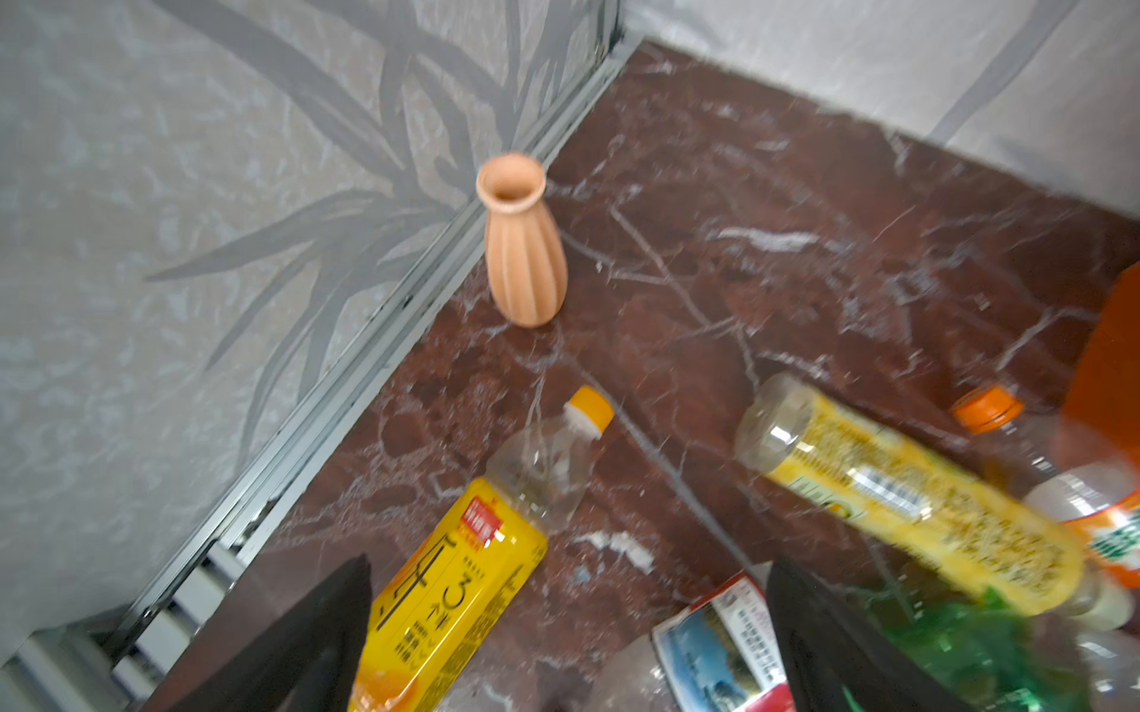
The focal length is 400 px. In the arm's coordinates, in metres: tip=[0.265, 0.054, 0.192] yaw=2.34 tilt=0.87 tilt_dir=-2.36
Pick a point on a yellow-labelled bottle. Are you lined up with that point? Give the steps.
Yellow-labelled bottle: at (455, 585)
Going straight down, the gripper lands at: (569, 554)
Error right in the picture ≈ -0.061 m
Error up in the picture ≈ -0.012 m
Picture right, in the arm's axes = (cos(yaw), sin(yaw)) = (cos(2.34), sin(2.34)) = (-0.696, 0.718)
Picture up, in the arm's axes = (-sin(yaw), cos(yaw)) = (-0.718, -0.696)
Move = error right * picture right + error up * picture up = -0.061 * (-0.696, 0.718) + (-0.012) * (-0.718, -0.696) = (0.051, -0.035) m
Target = tip + move = (0.265, 0.054) + (0.051, -0.035) = (0.316, 0.019) m
Length of the move = sqrt(0.051^2 + (-0.035)^2) = 0.062 m
Lined up (within 0.02 m)? 0.062 >= 0.02, so no
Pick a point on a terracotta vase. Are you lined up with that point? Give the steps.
Terracotta vase: at (523, 247)
Going straight down, the gripper lands at: (569, 554)
Error right in the picture ≈ -0.027 m
Error up in the picture ≈ 0.165 m
Picture right, in the arm's axes = (cos(yaw), sin(yaw)) = (cos(2.34), sin(2.34)) = (-0.696, 0.718)
Picture up, in the arm's axes = (-sin(yaw), cos(yaw)) = (-0.718, -0.696)
Move = error right * picture right + error up * picture up = -0.027 * (-0.696, 0.718) + 0.165 * (-0.718, -0.696) = (-0.100, -0.134) m
Target = tip + move = (0.265, 0.054) + (-0.100, -0.134) = (0.165, -0.080) m
Length of the move = sqrt((-0.100)^2 + (-0.134)^2) = 0.167 m
Lined up (within 0.02 m)? 0.167 >= 0.02, so no
